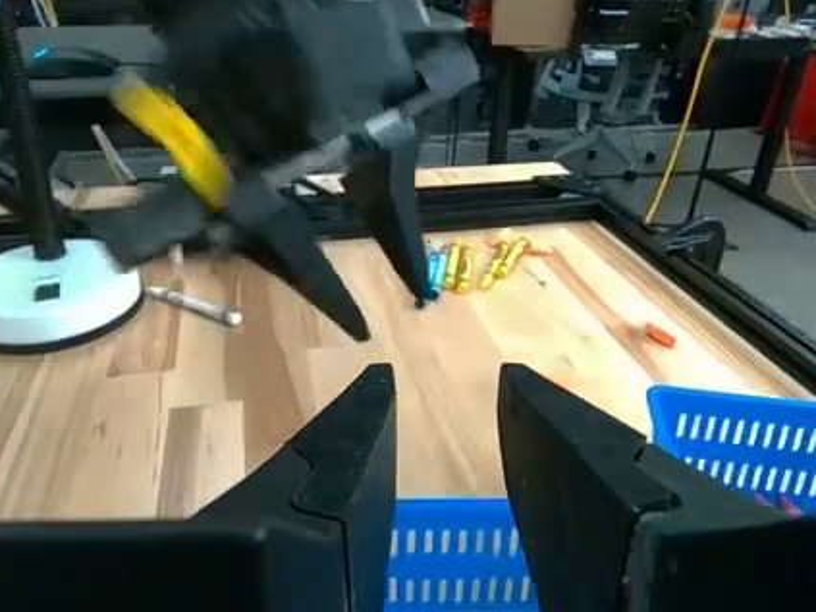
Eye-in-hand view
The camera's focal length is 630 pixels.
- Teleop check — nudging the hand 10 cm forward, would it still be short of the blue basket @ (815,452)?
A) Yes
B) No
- A)
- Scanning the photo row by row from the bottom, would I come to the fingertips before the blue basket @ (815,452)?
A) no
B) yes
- A)
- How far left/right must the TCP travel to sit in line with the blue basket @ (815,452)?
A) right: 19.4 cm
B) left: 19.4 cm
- A)
